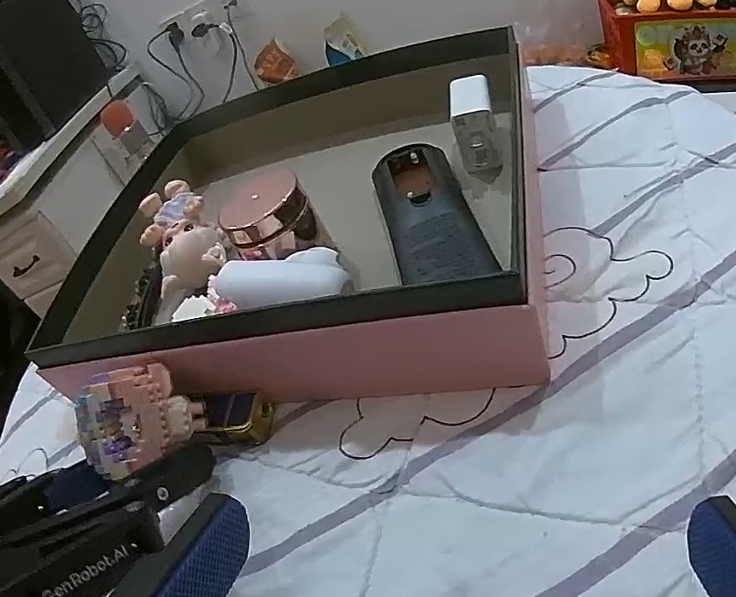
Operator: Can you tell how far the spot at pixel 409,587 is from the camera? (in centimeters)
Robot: 15.8
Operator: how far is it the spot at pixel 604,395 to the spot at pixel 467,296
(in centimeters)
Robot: 6.5
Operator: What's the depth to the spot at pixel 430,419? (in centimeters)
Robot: 20.2
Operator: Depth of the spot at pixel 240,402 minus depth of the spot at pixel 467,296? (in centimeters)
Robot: 6.4
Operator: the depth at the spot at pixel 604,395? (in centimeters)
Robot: 17.5
